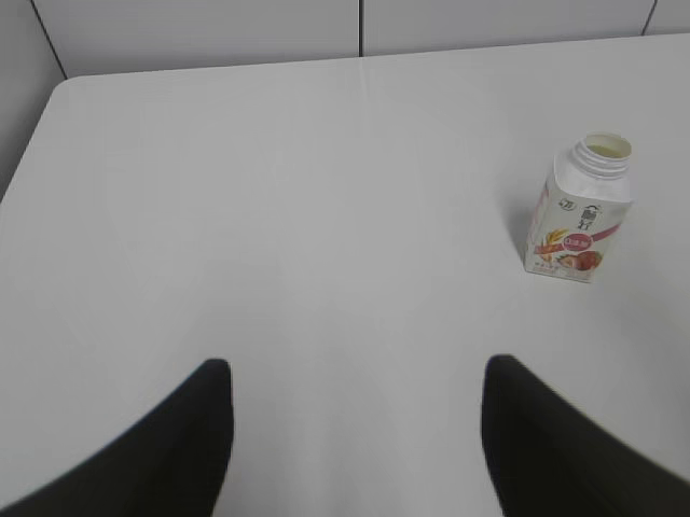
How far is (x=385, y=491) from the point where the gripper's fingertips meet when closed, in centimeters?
20.6

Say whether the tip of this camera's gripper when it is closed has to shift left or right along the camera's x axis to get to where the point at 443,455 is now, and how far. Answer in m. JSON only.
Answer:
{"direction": "right", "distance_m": 0.054}

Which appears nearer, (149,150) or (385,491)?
(385,491)

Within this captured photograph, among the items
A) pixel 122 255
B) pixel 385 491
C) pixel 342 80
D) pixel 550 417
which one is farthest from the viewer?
pixel 342 80

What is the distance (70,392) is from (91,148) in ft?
0.87

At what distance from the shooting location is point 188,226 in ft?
1.44

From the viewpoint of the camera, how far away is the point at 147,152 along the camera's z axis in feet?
1.67

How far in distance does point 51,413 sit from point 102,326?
65mm

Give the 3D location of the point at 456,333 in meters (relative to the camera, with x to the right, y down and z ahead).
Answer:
(0.076, 0.063, 0.361)

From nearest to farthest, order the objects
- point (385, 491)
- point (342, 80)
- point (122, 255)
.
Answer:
point (385, 491) → point (122, 255) → point (342, 80)

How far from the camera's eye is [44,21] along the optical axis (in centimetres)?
59.4

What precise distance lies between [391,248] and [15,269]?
0.29m

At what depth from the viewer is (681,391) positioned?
330 mm

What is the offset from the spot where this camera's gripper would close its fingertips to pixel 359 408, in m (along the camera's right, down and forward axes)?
(0.006, 0.068, 0.208)

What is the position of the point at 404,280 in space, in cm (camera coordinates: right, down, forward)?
(4.4, 3.0, 39.3)

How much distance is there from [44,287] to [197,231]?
0.12 m

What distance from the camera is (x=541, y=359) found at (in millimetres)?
348

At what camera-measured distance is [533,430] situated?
0.09 m

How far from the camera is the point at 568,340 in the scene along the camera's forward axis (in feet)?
1.17

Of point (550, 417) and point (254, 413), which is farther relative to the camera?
point (254, 413)

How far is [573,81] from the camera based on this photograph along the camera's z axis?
0.56 meters

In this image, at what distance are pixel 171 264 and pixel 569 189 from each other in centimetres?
29.5

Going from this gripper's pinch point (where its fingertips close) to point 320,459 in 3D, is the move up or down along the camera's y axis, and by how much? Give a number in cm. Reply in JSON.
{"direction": "down", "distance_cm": 9.2}

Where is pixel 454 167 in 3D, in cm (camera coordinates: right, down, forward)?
(9.9, -6.6, 48.1)

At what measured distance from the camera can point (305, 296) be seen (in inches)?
15.21

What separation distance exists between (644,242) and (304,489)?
30.8 centimetres

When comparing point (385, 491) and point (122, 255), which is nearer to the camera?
point (385, 491)
